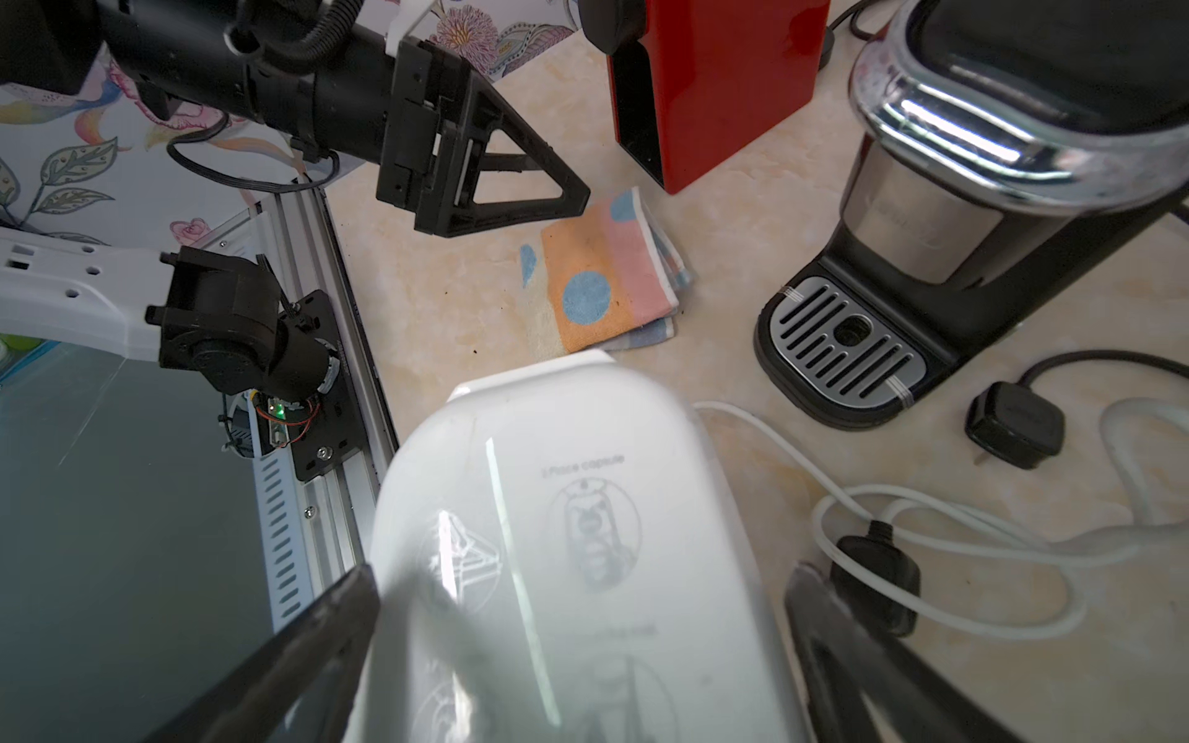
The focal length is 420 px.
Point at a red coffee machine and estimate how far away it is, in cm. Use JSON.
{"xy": [712, 65], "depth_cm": 34.4}
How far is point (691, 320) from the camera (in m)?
0.371
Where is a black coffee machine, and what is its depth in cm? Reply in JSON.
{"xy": [1022, 104], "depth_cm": 12.2}
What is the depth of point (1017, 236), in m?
0.149
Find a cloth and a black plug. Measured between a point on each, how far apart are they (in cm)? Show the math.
Cloth: at (604, 274), depth ≈ 36.2 cm
Black plug: at (873, 550), depth ≈ 25.0 cm
Difference in the image plane ≈ 23.5 cm
Depth difference = 36.2 − 25.0 = 11.2 cm
Distance = √(difference in the image plane² + depth difference²) = √(23.5² + 11.2²) = 26.0 cm
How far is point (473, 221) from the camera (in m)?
0.208
